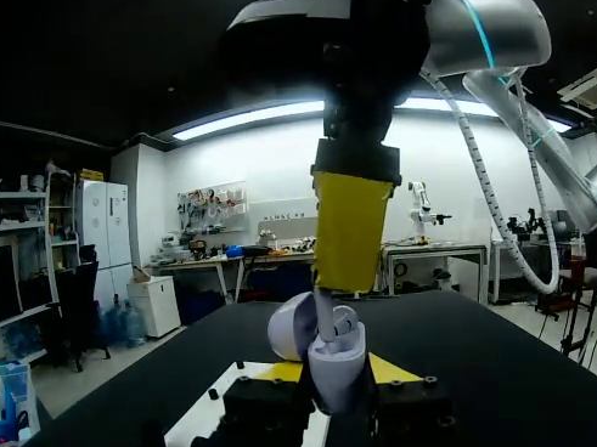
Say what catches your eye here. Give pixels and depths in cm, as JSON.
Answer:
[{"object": "case", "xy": [336, 366], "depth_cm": 8.4}]

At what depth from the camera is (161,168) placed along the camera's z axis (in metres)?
3.660

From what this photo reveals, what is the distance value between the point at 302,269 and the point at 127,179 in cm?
289.4

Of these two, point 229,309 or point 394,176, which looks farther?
point 229,309

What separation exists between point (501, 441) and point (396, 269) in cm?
275.2

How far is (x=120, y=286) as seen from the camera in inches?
105.88

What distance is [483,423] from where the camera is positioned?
0.138 m

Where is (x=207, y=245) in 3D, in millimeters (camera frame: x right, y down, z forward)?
(-1283, 279, 3433)

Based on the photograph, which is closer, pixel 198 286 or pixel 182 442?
pixel 182 442

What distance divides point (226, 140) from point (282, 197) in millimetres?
1269

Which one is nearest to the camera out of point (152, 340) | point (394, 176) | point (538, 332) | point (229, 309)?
point (394, 176)

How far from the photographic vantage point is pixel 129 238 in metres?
3.076

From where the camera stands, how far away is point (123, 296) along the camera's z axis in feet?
8.784

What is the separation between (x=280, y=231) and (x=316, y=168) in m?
3.131

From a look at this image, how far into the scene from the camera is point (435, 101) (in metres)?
2.477

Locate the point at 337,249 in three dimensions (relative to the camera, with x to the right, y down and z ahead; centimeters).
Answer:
(1.3, 0.8, 8.2)

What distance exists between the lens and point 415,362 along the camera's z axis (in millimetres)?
292

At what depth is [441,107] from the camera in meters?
2.581
